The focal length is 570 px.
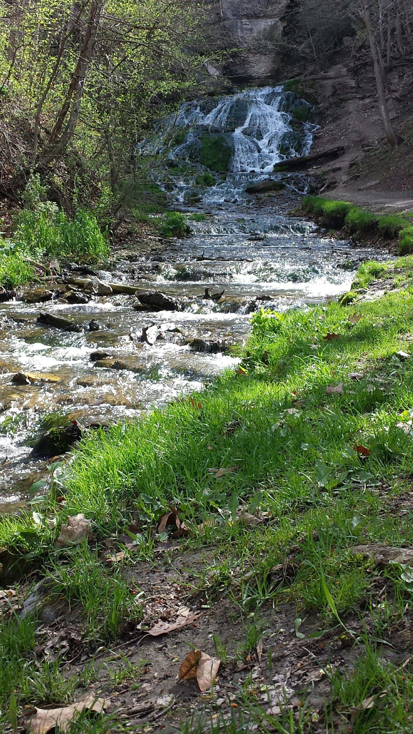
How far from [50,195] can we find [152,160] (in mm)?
3220

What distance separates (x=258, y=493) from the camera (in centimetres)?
291

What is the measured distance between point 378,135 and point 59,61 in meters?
20.1

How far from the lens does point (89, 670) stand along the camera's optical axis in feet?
6.85

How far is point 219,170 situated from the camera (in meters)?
29.7

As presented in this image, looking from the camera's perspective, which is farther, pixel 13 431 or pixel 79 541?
pixel 13 431

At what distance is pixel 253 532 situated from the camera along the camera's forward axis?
2.63m

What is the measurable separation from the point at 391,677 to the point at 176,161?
29.6 metres

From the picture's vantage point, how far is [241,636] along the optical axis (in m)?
2.06

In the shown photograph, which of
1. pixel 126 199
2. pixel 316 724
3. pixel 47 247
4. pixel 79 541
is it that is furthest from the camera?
pixel 126 199

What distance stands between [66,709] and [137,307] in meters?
8.59

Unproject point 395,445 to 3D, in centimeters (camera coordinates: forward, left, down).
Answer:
(304, -100, 41)

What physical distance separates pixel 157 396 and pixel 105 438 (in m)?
1.84

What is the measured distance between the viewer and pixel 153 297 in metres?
10.2

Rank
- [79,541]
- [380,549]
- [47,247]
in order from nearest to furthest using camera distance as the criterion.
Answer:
[380,549] < [79,541] < [47,247]

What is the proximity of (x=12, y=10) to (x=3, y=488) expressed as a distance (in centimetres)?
1147

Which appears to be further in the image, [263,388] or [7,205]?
[7,205]

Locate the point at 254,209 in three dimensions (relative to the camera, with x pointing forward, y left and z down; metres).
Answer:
(23.48, -1.98, -6.51)

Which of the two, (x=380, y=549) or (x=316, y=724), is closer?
(x=316, y=724)

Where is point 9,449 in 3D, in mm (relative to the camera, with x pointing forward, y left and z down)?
(4998, 1730, 724)

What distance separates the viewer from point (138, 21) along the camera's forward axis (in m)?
14.1

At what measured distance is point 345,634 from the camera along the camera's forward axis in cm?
189

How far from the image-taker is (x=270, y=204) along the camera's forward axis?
24.5 meters
